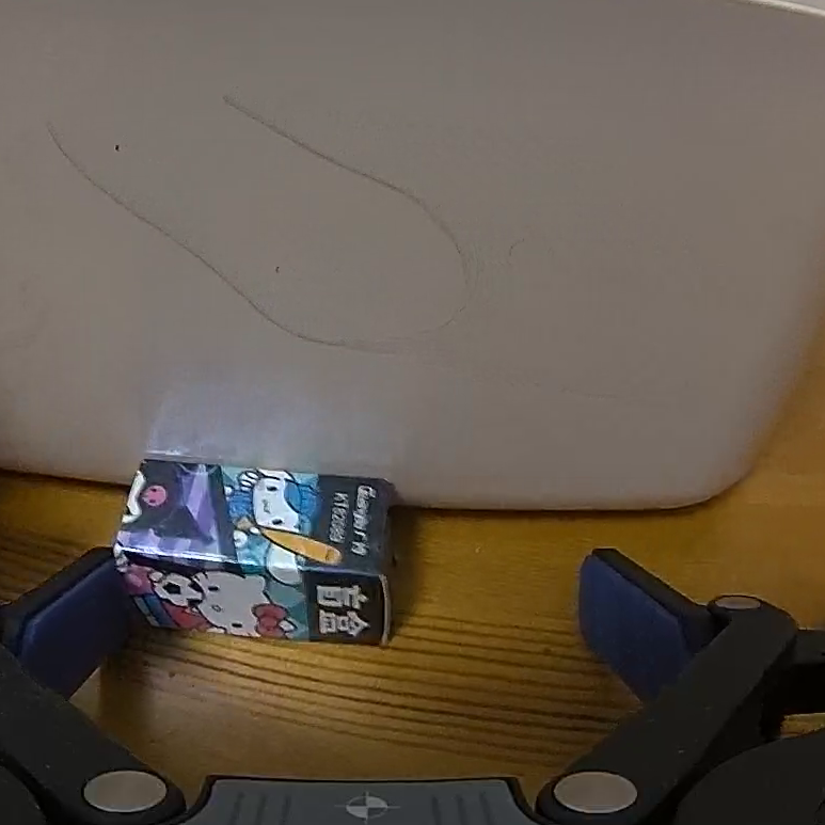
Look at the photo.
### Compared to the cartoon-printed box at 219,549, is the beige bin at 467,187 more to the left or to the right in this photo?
right

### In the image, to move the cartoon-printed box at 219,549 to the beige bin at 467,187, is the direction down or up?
up

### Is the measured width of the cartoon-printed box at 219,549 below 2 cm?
Nope

